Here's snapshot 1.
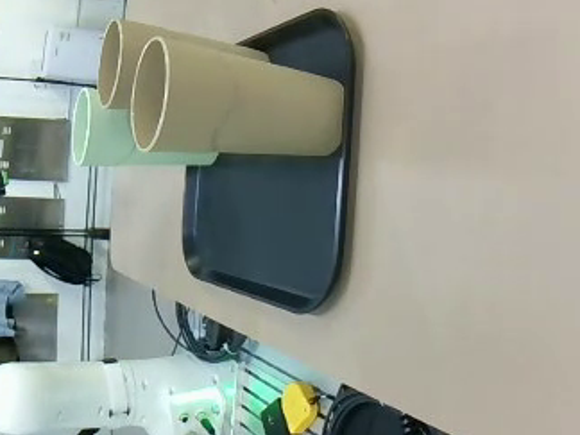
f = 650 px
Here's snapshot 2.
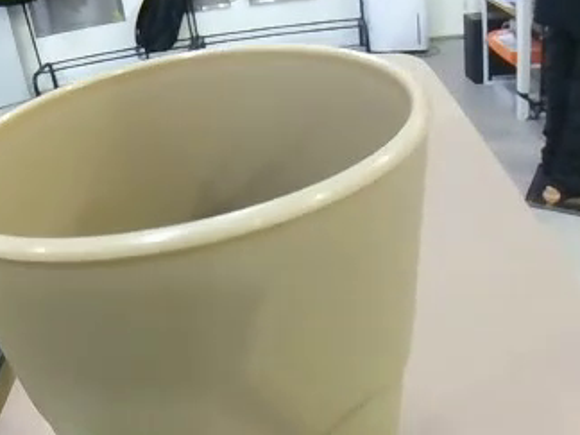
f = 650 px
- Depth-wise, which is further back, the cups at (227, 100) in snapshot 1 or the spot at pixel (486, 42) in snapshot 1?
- Looks like the cups at (227, 100) in snapshot 1.
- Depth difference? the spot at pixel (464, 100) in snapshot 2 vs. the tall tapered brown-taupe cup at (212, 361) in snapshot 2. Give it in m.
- About 2.92m further away.
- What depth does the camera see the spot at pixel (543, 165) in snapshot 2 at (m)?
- It's roughly 2.15m from the lens.
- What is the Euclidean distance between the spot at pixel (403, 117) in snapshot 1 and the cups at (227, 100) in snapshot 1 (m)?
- 0.13m
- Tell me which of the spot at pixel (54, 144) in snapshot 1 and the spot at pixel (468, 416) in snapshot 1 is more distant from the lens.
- The spot at pixel (54, 144) in snapshot 1 sits farther back.
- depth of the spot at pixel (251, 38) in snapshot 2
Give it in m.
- I'd estimate 3.87m.
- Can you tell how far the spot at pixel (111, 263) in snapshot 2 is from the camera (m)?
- Depth: 0.07m.
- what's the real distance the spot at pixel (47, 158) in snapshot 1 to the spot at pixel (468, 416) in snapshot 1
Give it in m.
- The distance is about 4.18m.
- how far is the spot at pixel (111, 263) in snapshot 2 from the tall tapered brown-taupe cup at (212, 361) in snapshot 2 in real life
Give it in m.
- Somewhere around 0.02m.
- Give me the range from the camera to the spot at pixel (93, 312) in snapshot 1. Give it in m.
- I'd estimate 4.36m.
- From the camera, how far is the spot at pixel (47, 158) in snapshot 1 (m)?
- About 4.15m.
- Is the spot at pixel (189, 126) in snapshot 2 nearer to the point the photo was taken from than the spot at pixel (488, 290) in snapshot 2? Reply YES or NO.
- YES
